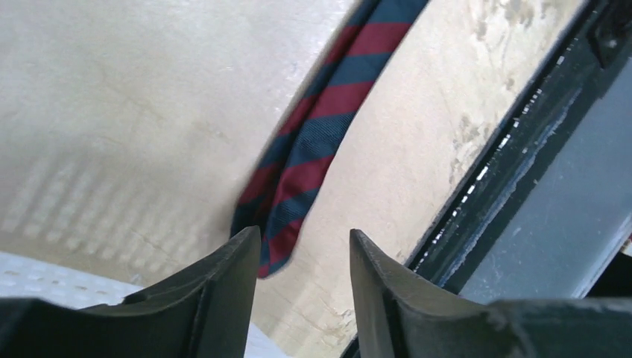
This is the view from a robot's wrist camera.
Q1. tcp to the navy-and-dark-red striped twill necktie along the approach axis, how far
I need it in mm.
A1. 62

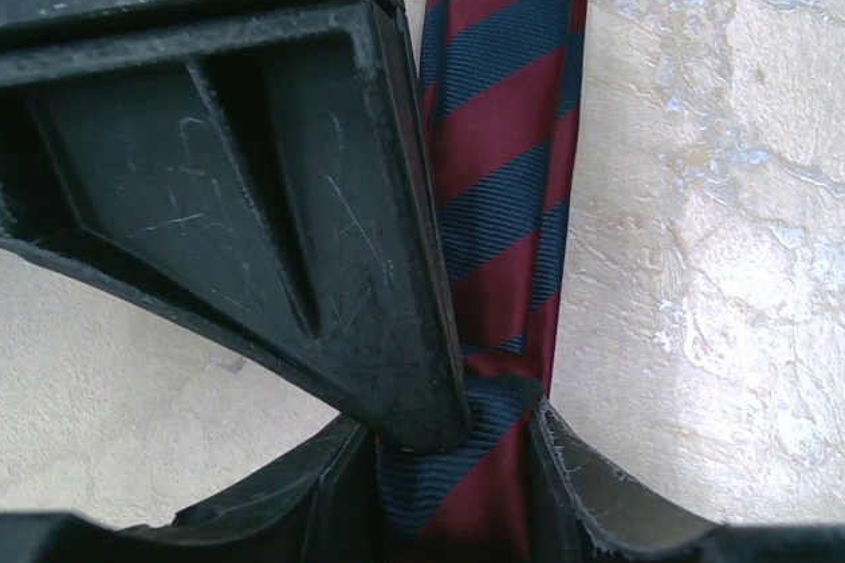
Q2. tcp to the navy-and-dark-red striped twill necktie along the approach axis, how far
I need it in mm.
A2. 91

